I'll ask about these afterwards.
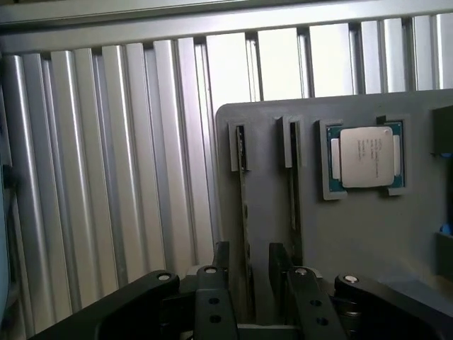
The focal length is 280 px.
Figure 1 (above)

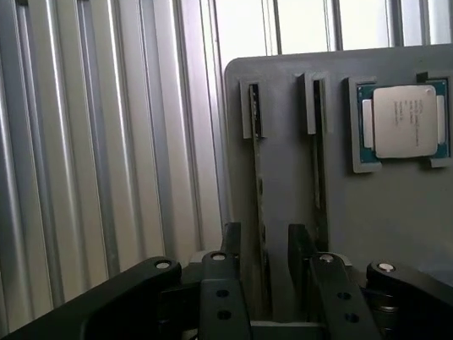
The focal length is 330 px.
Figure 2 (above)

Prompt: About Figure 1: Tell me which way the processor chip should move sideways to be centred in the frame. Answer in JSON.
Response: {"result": "left"}

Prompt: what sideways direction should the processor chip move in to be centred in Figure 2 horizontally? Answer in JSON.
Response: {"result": "left"}

